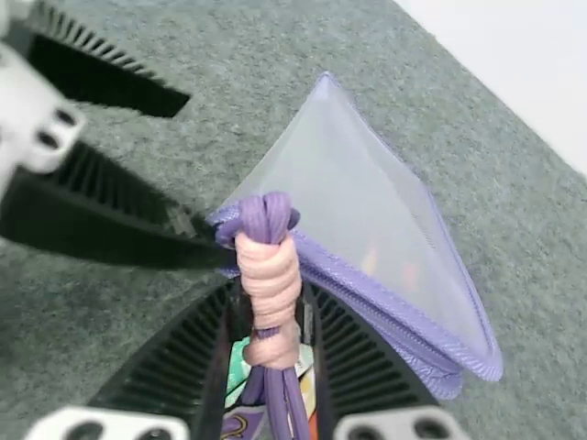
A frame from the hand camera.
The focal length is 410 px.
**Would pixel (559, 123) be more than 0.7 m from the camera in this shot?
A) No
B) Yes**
A) No

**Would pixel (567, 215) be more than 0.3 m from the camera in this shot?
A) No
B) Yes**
B) Yes

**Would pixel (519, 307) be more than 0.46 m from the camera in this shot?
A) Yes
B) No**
B) No

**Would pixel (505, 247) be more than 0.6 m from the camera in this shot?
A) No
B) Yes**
A) No

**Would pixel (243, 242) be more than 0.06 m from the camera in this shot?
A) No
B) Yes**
B) Yes

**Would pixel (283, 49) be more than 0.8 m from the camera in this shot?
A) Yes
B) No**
B) No

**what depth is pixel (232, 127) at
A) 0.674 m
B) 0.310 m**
B) 0.310 m

